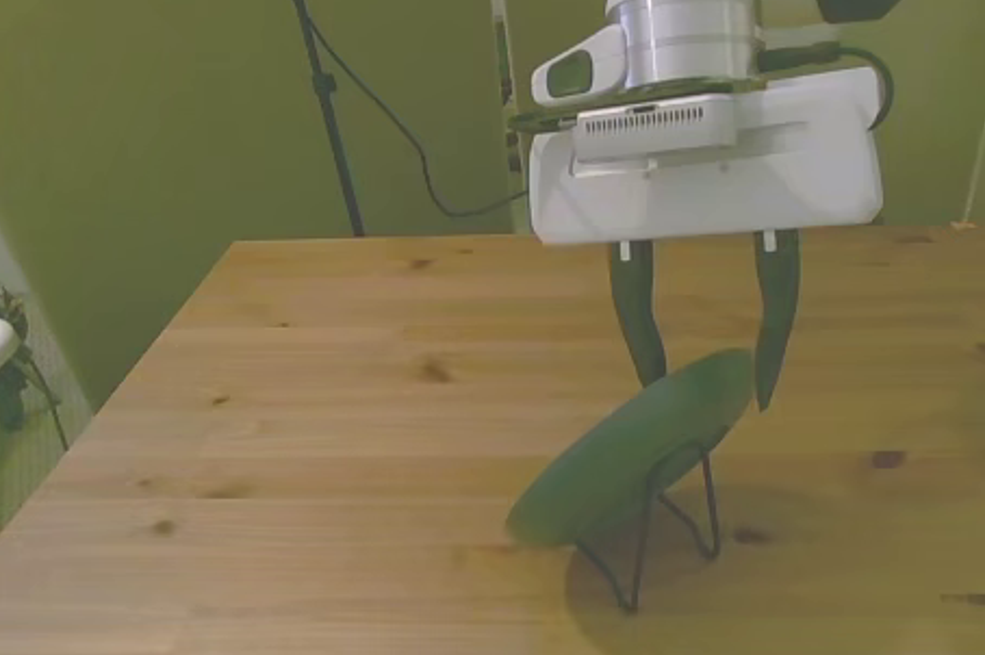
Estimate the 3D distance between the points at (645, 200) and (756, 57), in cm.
9.6
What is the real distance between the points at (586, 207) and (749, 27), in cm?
13.3
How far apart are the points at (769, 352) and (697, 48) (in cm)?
16.4
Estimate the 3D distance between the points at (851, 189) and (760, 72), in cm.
8.2
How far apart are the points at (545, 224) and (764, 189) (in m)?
0.13
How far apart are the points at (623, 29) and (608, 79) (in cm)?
2.7
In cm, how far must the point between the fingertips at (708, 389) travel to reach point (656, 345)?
4.2
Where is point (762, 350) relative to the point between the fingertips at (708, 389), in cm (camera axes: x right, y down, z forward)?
2.6, -2.4, -2.7
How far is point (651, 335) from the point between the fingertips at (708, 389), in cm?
4.6
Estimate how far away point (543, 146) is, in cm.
49.0
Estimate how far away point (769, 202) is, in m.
0.44
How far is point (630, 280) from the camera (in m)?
0.49
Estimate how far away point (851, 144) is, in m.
0.42
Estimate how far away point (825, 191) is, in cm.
42.8
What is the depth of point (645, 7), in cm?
43.4
